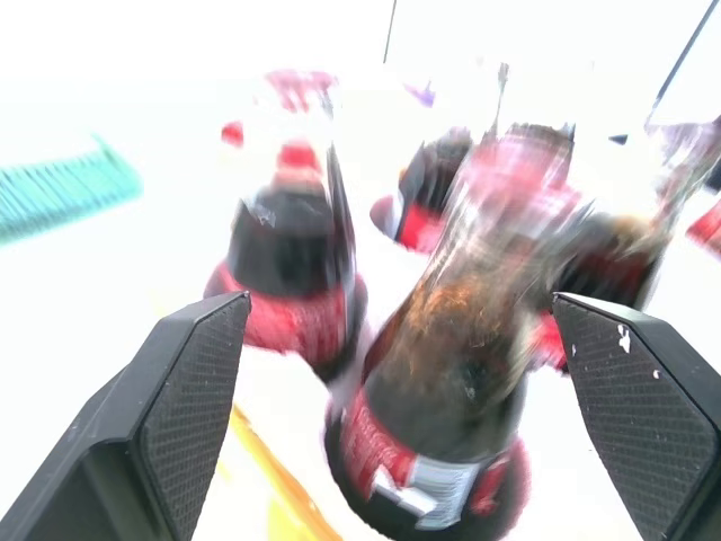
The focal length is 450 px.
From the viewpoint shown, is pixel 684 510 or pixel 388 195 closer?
pixel 684 510

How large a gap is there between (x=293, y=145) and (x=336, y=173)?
0.073 ft

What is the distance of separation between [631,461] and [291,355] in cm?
12.4

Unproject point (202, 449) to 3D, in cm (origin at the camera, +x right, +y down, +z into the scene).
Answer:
(-2.6, 3.0, 7.4)

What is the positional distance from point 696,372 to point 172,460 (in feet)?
0.259

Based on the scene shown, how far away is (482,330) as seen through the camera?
0.116m

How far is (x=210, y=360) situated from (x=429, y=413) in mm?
71

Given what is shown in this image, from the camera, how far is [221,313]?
87 mm

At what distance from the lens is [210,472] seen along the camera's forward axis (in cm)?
7.7

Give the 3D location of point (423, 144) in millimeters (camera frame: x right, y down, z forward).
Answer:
(31, -63, 219)

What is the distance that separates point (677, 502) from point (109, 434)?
0.261ft

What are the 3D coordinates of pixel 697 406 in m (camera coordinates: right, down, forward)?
(0.047, 0.019, 0.061)

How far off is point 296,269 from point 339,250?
19 mm

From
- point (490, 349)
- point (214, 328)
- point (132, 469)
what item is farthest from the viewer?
point (490, 349)

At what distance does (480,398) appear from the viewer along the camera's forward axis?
4.84 inches

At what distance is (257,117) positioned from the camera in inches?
5.65

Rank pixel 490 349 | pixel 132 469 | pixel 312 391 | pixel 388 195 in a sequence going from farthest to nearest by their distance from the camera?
1. pixel 388 195
2. pixel 312 391
3. pixel 490 349
4. pixel 132 469

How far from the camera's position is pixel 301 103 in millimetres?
143

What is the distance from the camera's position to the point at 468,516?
14.3cm

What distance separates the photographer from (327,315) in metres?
0.177

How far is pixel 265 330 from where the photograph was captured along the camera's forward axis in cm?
16.8

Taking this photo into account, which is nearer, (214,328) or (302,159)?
(214,328)

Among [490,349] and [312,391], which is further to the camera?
[312,391]
